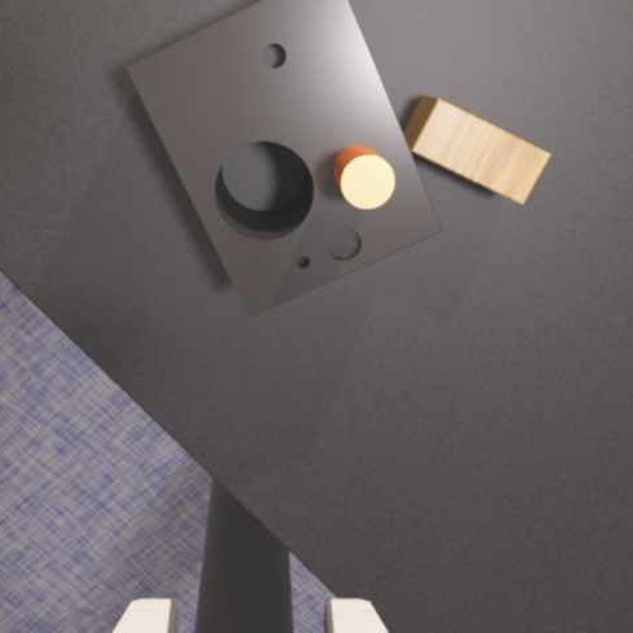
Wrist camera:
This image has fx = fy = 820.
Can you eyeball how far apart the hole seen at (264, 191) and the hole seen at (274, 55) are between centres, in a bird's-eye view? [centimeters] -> 6 cm
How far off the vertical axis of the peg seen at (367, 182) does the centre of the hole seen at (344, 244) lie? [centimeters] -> 3 cm
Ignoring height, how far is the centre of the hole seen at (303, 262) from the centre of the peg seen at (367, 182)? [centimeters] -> 5 cm
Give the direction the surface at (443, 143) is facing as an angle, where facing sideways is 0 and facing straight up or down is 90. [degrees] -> 90 deg
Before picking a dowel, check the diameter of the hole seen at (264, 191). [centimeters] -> 4 cm
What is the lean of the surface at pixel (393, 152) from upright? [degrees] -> 90 deg
